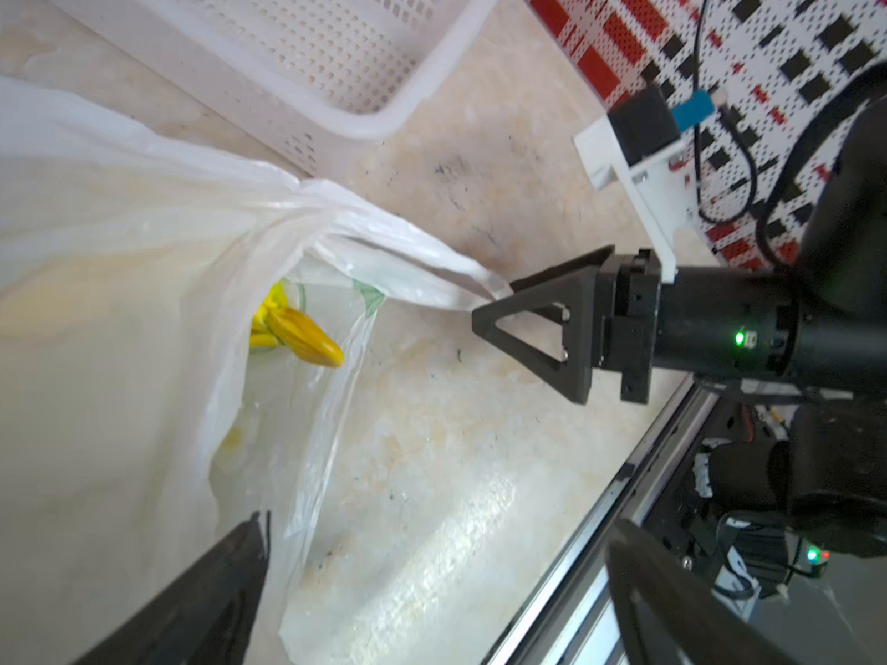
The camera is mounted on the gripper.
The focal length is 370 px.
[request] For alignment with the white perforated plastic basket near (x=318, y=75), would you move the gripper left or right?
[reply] It's left for the white perforated plastic basket near (x=318, y=75).
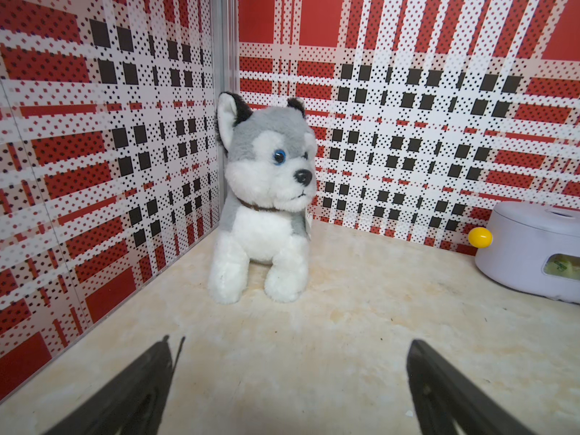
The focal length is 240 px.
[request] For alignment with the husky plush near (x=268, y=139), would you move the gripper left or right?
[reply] It's left for the husky plush near (x=268, y=139).
